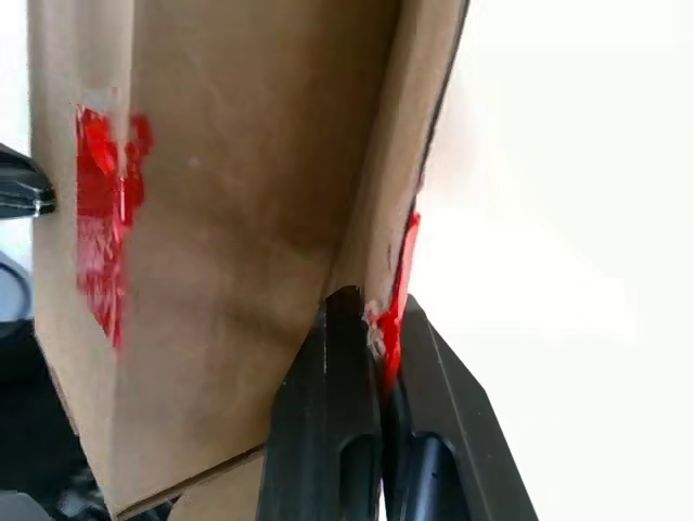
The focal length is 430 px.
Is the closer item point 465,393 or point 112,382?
point 465,393

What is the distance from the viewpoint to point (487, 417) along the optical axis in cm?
6.2

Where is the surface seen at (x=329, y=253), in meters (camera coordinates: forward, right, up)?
(0.102, -0.001, 0.000)

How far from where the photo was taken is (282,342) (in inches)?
4.00

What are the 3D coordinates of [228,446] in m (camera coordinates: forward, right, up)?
(0.099, -0.025, -0.044)

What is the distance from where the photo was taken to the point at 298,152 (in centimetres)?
9.1

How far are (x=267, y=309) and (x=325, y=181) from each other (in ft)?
0.106

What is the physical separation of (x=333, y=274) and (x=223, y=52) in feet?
0.171

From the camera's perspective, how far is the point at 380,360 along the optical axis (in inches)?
2.63

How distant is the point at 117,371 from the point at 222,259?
30 mm

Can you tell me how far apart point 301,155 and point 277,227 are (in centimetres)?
1.7

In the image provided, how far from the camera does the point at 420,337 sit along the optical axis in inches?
2.71

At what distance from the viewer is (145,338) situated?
0.087 m

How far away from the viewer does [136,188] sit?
2.97 inches

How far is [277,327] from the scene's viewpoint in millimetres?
101

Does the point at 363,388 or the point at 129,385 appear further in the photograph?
the point at 129,385

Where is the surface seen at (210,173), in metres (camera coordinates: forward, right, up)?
(0.082, -0.024, 0.016)

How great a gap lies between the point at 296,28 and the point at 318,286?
0.055m

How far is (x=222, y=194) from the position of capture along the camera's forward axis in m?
0.086

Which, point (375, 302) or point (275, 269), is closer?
point (375, 302)

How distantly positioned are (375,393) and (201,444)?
5.7 centimetres
